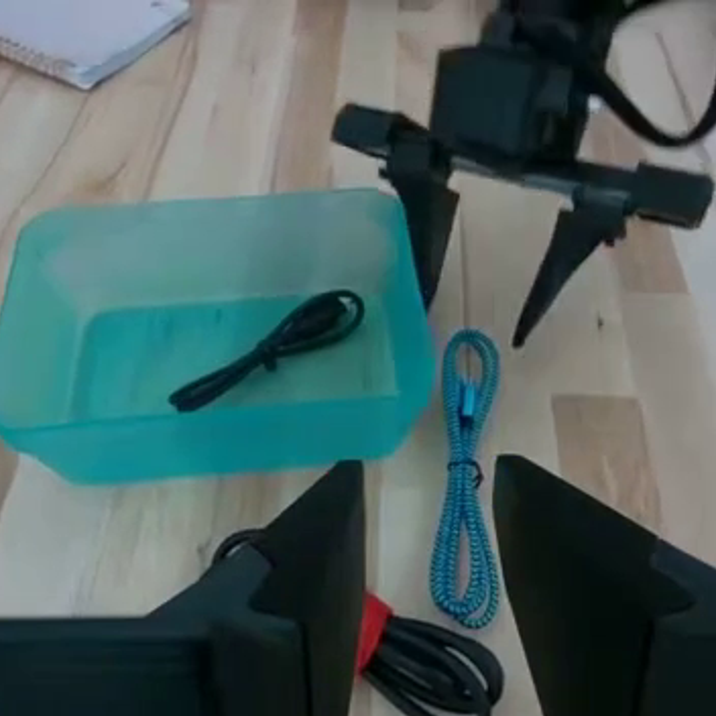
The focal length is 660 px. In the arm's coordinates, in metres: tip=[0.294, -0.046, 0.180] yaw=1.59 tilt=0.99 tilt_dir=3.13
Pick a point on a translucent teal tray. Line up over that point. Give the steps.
Translucent teal tray: pixel (151, 287)
Where the gripper would land: (378, 700)
Offset right in the image: about -0.124 m
Offset up in the image: about 0.207 m
Image right, in the arm's axes = (cos(yaw), sin(yaw)) = (cos(1.59), sin(1.59)) = (-0.019, 1.000)
Image up, in the arm's axes = (-sin(yaw), cos(yaw)) = (-1.000, -0.019)
Move = offset right * image right + offset up * image up = -0.124 * (-0.019, 1.000) + 0.207 * (-1.000, -0.019) = (-0.205, -0.128) m
Goal = tip + move = (0.294, -0.046) + (-0.205, -0.128) = (0.089, -0.174) m
Distance to move = sqrt((-0.205)^2 + (-0.128)^2) = 0.242 m
Lined up before the move (within 0.02 m)? 0.242 >= 0.02, so no
